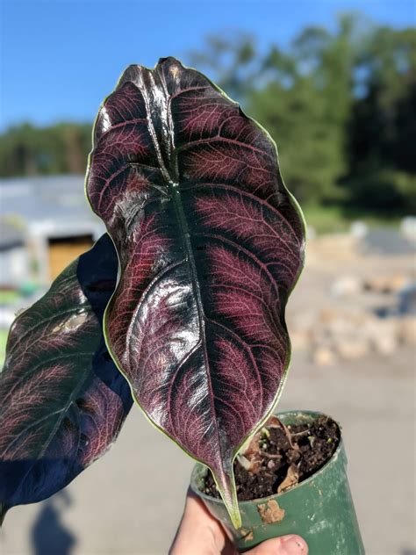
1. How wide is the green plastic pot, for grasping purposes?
0.09 m
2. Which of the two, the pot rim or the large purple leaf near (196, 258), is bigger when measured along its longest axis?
the large purple leaf
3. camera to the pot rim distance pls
0.53 m
